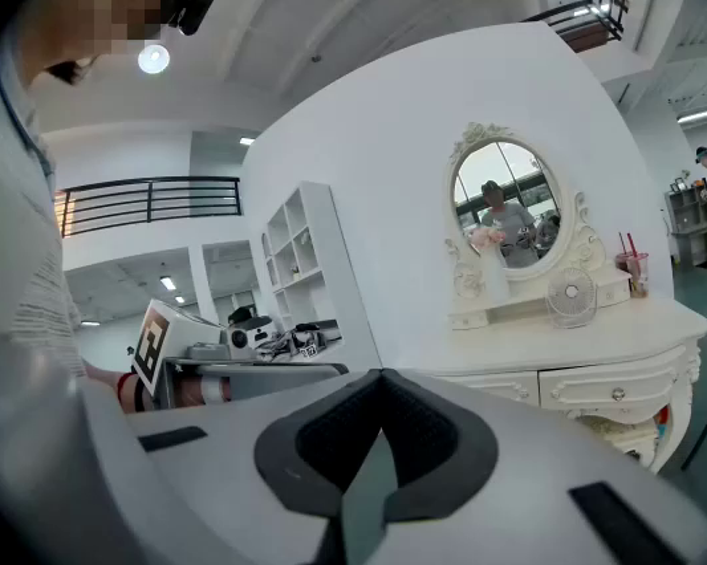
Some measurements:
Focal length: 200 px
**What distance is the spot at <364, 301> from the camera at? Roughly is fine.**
~144 cm

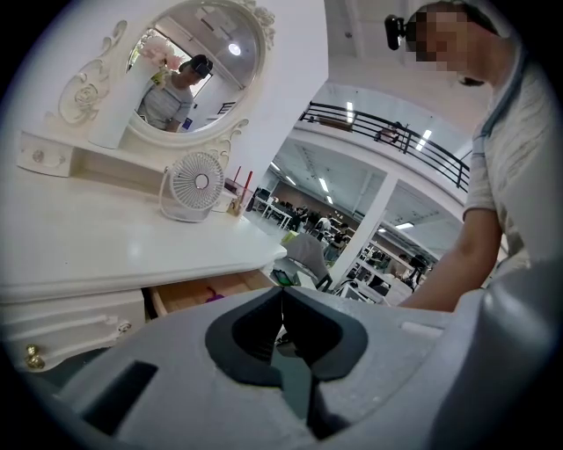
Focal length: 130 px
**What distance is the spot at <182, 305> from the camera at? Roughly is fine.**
~23 cm

